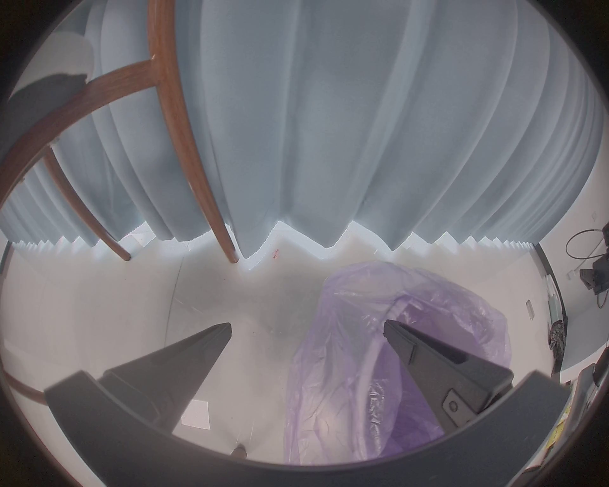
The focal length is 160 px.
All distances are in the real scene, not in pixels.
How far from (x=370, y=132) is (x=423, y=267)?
17.75 inches

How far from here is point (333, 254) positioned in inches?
17.38

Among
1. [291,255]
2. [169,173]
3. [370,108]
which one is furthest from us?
[291,255]

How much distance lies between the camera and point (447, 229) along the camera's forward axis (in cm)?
41.0

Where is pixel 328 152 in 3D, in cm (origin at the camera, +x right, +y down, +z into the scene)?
(4.0, -15.3, 25.4)

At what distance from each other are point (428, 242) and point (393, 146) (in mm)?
344

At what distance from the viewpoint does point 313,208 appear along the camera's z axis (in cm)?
35.1

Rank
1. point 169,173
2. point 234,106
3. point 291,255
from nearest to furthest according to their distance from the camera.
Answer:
point 234,106 → point 169,173 → point 291,255

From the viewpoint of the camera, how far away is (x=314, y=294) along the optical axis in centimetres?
37.2

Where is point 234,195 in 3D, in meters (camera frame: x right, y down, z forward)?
(-0.108, -0.075, 0.237)

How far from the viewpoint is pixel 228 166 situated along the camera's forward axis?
0.197 metres

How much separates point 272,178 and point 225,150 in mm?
138

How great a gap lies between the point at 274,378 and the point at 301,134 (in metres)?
0.452

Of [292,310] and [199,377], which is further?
[292,310]

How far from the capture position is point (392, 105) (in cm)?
16.7

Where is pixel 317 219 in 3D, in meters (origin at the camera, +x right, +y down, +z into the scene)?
(0.029, -0.055, 0.365)

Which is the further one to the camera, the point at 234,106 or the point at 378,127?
the point at 378,127

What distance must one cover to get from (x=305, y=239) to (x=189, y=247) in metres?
0.321

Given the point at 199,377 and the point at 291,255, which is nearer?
the point at 199,377

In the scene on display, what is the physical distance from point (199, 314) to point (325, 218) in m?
0.346

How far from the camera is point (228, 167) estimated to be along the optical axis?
197 mm

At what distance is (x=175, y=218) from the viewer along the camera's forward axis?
0.304m

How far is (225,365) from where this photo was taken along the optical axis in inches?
10.02
